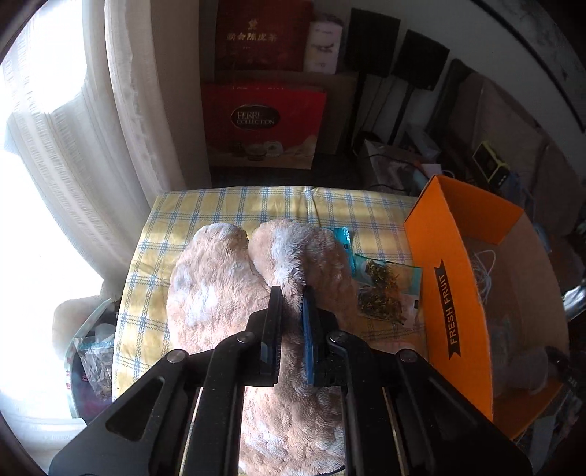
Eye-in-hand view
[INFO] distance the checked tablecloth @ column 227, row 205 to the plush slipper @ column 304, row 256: 18.5 cm
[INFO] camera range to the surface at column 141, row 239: 23.9 cm
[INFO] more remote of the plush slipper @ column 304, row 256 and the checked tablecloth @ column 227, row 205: the checked tablecloth
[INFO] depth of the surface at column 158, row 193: 31.7 cm
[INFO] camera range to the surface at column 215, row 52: 39.1 cm
